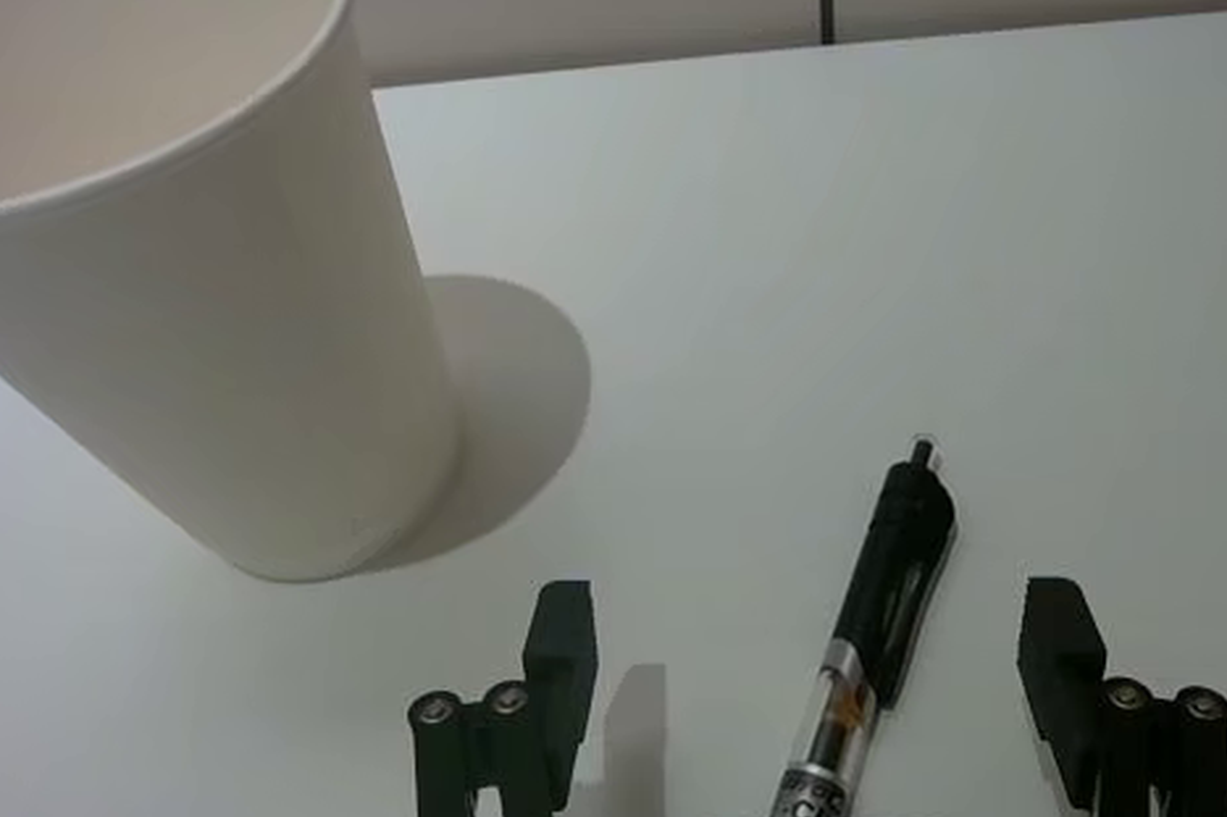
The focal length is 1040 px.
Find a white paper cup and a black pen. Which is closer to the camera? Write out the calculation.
White paper cup: at (164, 235), depth ≈ 14.6 cm
Black pen: at (878, 631), depth ≈ 19.6 cm
Depths: 14.6 < 19.6
Answer: white paper cup
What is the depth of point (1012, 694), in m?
0.197
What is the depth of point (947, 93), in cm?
32.5
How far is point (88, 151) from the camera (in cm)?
20.5
